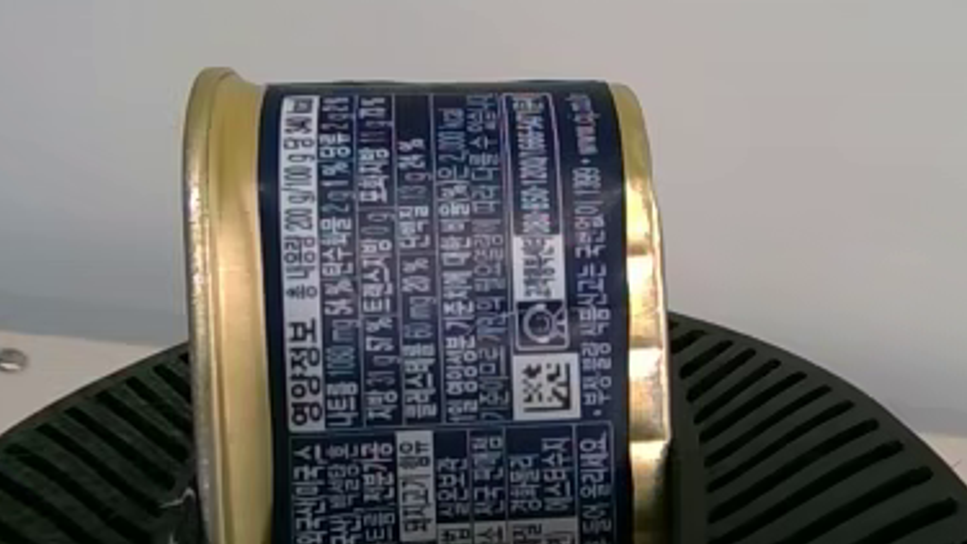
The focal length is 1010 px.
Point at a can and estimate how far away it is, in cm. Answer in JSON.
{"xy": [462, 491], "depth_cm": 10.0}
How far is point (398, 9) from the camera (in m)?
0.448
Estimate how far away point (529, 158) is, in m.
0.102
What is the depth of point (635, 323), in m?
0.103
